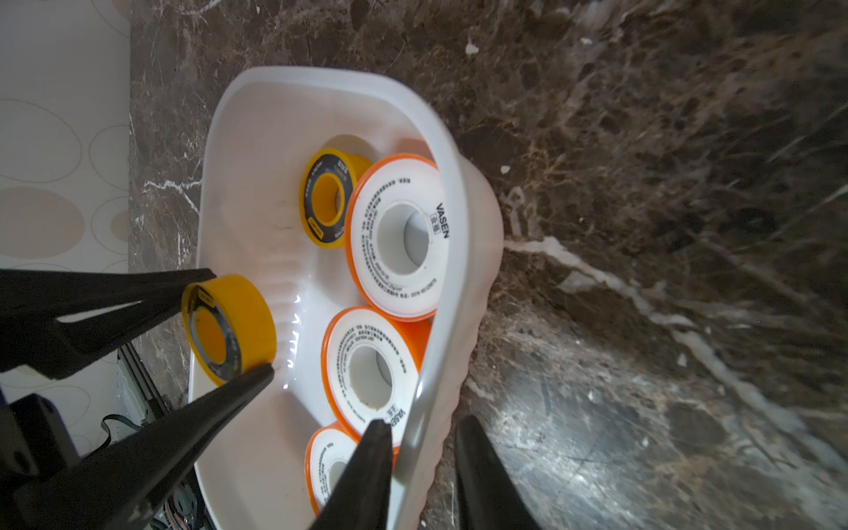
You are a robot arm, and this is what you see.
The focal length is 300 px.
Question: Figure out the distance from the fingertips to the orange-rimmed roll seen at (372, 348). (Unit: cm)
Answer: roughly 7.3 centimetres

Question: how much do i slide the jaws over and up or down so they're lined up on the black-ringed yellow spool seen at (334, 170)
(Unit: cm)
Answer: left 5.2 centimetres, up 5.6 centimetres

Question: How much approach distance remains between the fingertips and the black-ringed yellow spool seen at (334, 170) in cm?
Answer: roughly 11.0 centimetres

